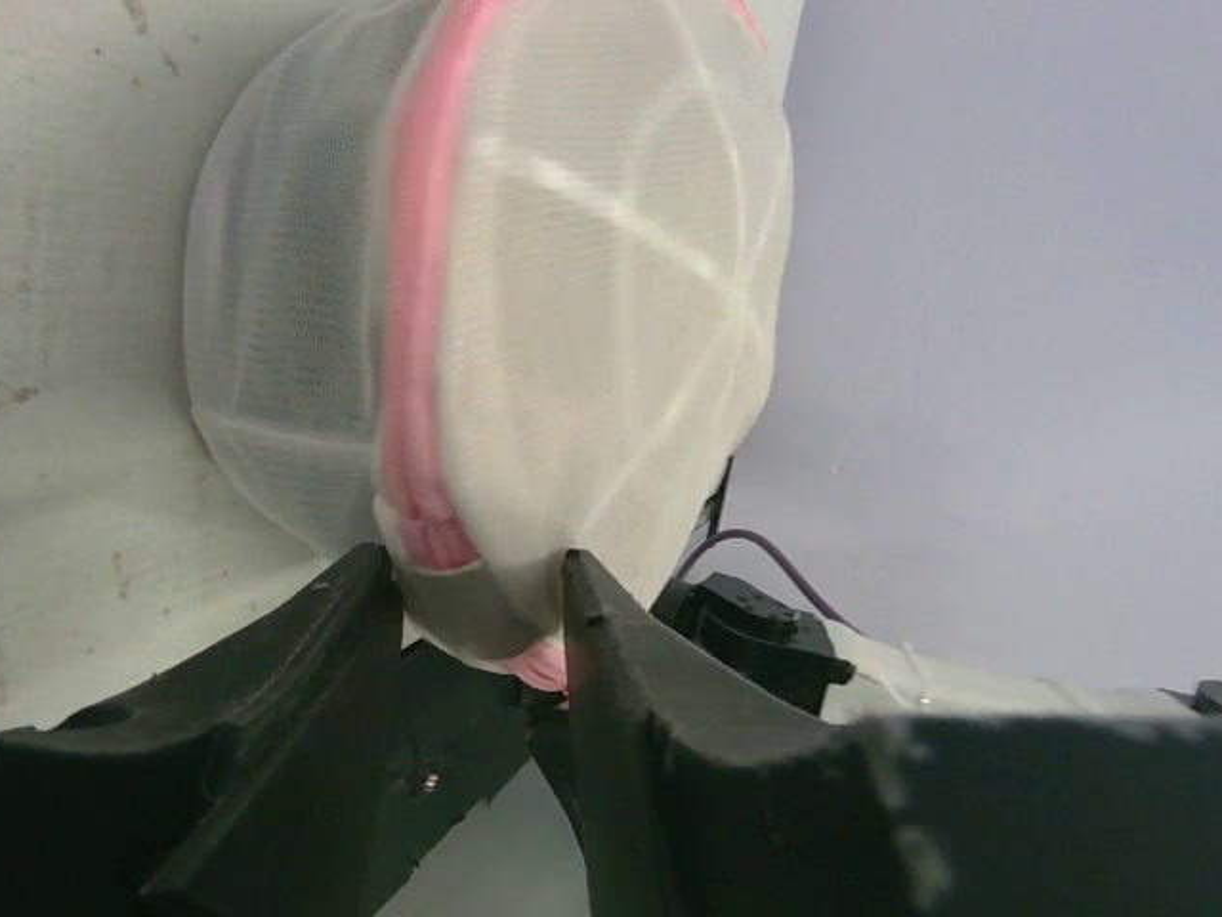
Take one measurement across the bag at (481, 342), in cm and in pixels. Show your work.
Physical size ≈ 14.1 cm
Edge pixels: (188, 342), (772, 342)
Size in the image = 772 - 188 = 584 px
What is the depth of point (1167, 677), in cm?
63.5
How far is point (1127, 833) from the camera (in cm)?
3.0
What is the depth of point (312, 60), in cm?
16.8
